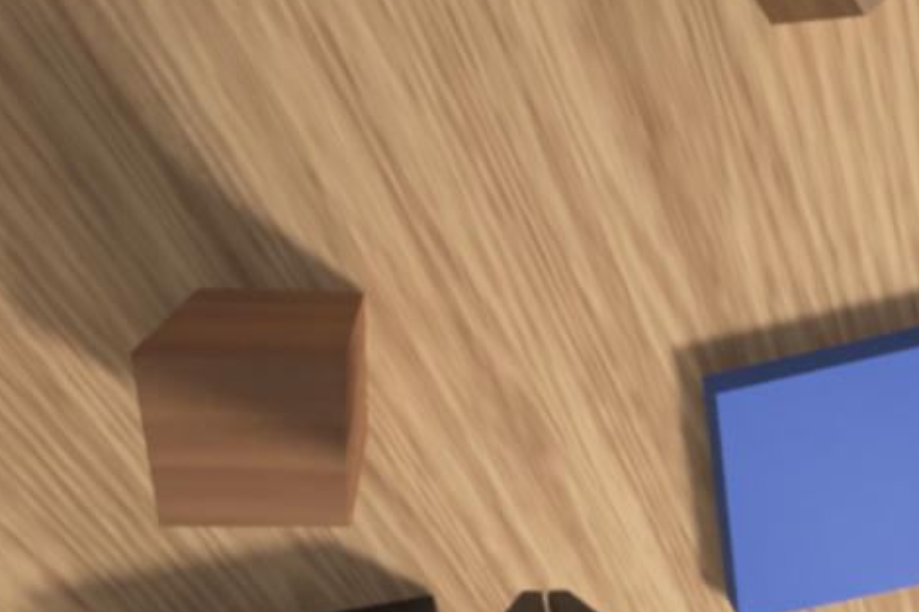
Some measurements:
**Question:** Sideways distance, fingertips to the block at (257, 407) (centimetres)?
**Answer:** 4.9 left

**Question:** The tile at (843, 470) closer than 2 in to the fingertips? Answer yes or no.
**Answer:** No.

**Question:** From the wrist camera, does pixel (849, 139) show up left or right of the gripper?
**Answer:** right

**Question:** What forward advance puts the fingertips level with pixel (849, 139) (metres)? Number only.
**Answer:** 0.049

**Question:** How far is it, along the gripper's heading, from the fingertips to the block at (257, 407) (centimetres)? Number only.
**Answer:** 1.1

